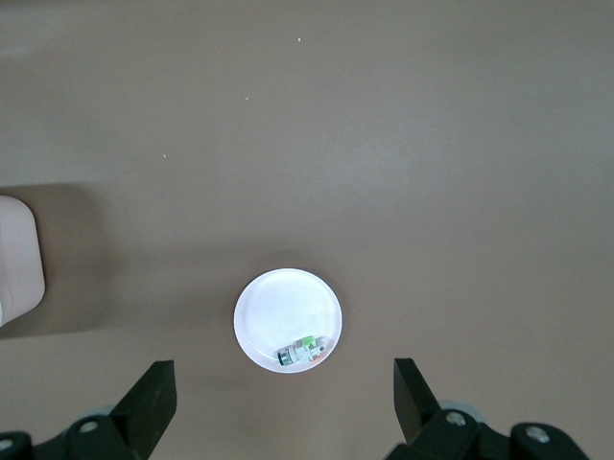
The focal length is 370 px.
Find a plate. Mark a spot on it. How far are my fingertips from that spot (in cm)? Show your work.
Where the fingertips would meet: at (284, 366), depth ≈ 16.4 cm
Plate: at (286, 306), depth ≈ 64.3 cm
Forward = object depth − fingertip depth = 64.3 − 16.4 = 47.9 cm
Right of the fingertips ≈ -2.9 cm
Down from the fingertips ≈ 6.9 cm
Total distance = √(forward² + right² + down²) = √(47.9² + (-2.9)² + 6.9²) = 48.5 cm
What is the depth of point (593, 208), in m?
0.641
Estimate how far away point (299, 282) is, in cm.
63.8
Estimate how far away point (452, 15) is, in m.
0.606
